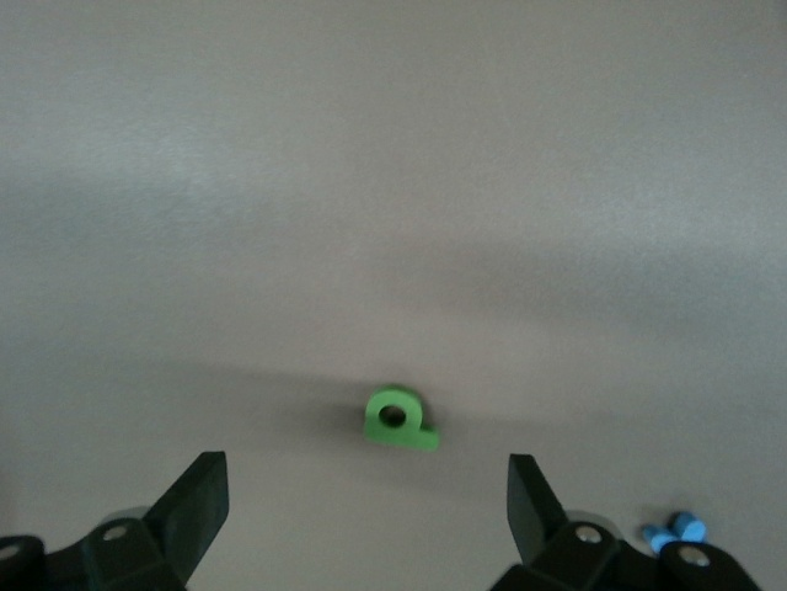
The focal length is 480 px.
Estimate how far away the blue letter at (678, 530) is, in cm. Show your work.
Real size ≈ 2.5 cm
Edges: (644, 539), (704, 524)
Size in the image = √((704 − 644)² + (539 − 524)²) = 62 px
Depth = focal length × real size ÷ size in the image = 480 × 2.5 ÷ 62 = 19.4 cm
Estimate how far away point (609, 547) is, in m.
0.10
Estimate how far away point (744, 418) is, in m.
0.20
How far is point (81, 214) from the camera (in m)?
0.20
